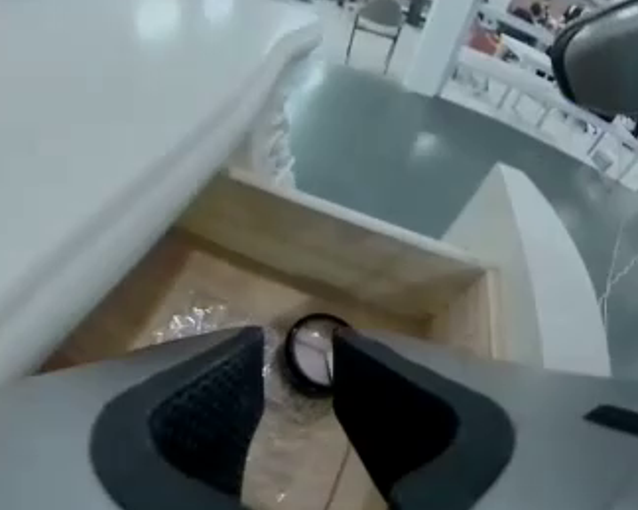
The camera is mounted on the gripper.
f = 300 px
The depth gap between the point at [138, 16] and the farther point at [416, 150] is 152.3 centimetres.
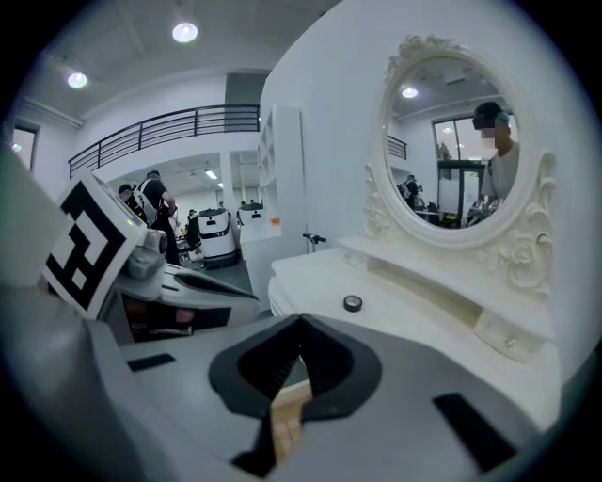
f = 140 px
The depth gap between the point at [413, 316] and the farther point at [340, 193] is 50.2 centimetres.
